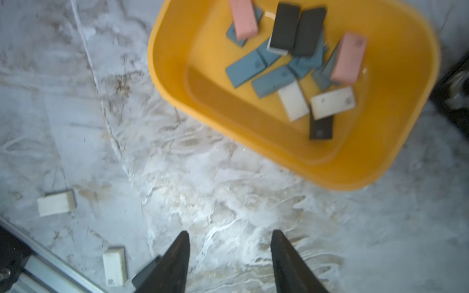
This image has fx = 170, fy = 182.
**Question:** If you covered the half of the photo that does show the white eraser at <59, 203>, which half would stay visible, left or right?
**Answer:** Right

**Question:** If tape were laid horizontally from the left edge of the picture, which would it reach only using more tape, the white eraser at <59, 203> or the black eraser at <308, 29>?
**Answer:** The black eraser

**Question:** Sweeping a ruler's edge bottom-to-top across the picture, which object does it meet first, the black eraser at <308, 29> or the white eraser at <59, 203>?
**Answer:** The white eraser

